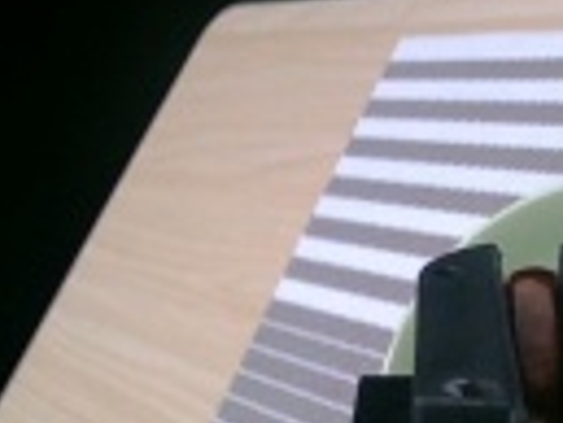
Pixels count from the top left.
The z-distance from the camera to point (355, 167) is 18.4 in.
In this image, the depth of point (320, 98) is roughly 20.5 in.
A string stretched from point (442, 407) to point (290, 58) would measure 19.7 in.
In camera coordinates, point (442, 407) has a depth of 2.9 in.
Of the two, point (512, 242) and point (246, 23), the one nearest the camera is point (512, 242).
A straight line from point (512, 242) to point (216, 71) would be 14.2 in long.
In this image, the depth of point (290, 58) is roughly 22.2 in.
